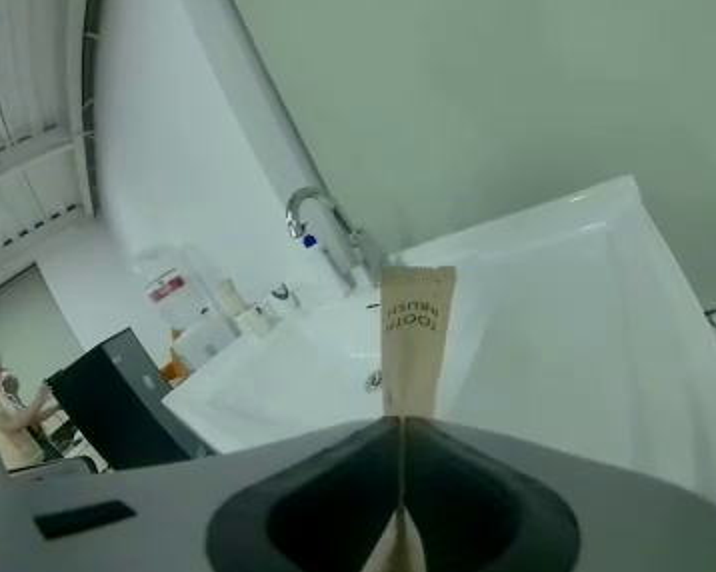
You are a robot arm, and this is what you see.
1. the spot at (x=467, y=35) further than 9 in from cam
yes
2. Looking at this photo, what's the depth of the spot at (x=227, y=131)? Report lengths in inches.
Somewhere near 32.6 in.
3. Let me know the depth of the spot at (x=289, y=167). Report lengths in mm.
I'd estimate 868 mm.
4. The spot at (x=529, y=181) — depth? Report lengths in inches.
21.6 in from the camera.
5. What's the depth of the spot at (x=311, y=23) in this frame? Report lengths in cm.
Depth: 65.7 cm.
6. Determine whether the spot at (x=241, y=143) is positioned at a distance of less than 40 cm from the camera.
no
